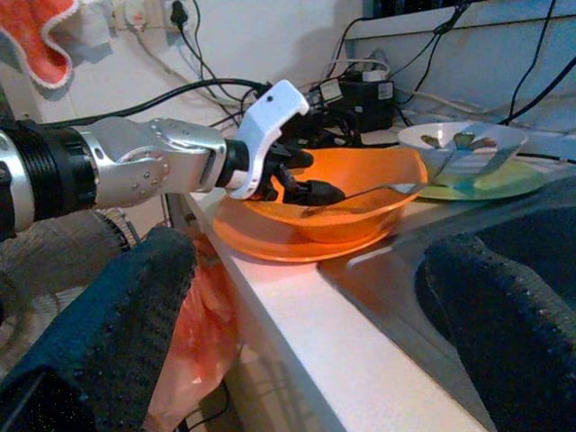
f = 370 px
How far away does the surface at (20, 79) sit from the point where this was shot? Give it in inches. 29.6
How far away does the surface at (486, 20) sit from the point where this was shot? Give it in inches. 23.7
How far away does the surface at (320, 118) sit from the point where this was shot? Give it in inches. 28.7
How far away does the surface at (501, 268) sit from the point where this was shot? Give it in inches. 3.0
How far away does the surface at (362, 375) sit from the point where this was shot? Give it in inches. 9.2
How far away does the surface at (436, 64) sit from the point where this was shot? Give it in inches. 28.9
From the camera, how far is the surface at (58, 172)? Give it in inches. 8.8
